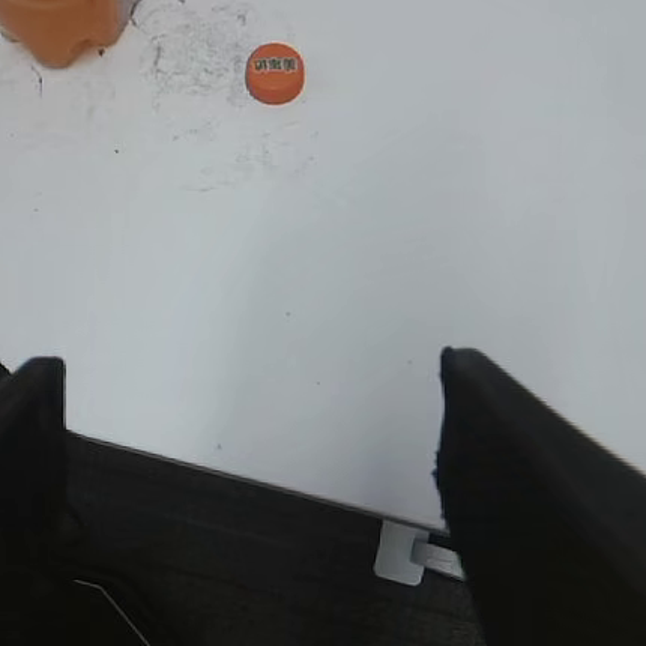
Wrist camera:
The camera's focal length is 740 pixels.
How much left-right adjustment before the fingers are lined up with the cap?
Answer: 1.5 cm right
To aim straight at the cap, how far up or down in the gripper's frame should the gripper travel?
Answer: 0.8 cm up
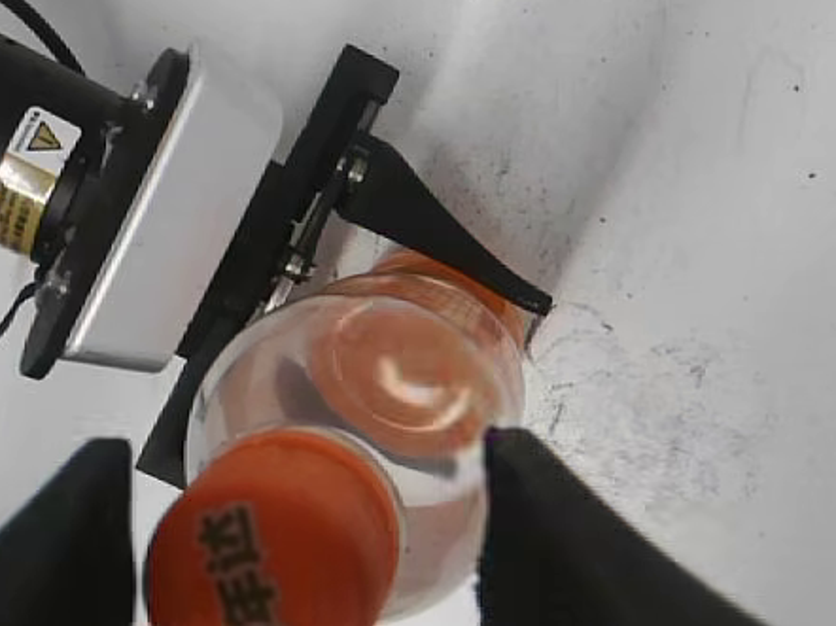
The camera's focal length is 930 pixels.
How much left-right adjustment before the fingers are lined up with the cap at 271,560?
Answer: 0.4 cm left
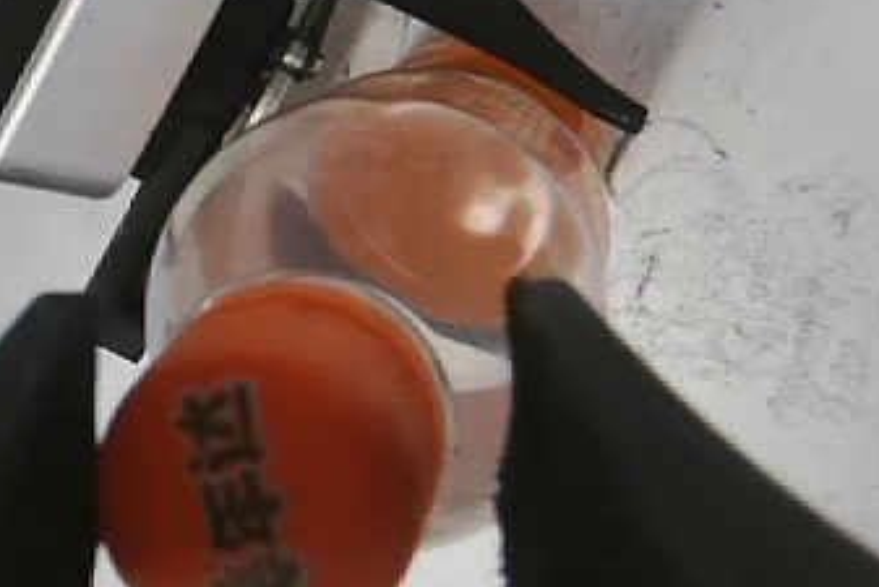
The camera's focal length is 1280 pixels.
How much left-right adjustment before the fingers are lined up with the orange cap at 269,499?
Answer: 0.3 cm left
